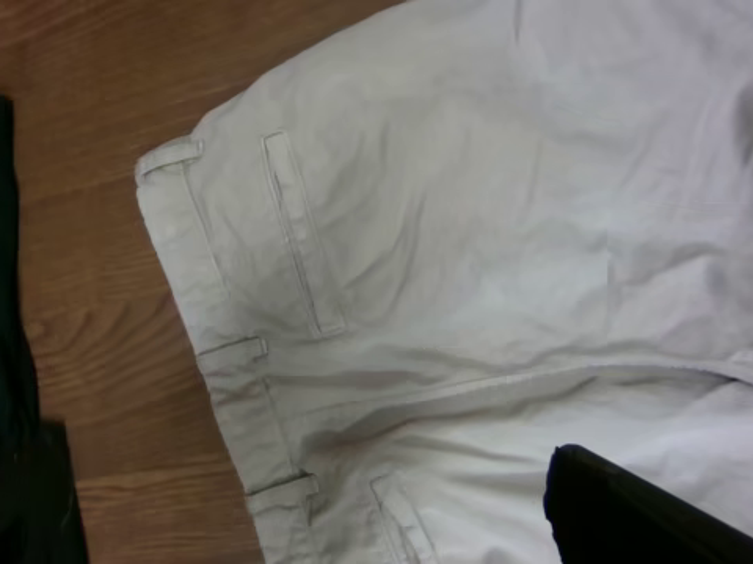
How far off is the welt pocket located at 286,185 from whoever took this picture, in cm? 36.2 cm
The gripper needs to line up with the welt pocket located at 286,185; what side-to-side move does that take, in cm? Left 1.5 cm
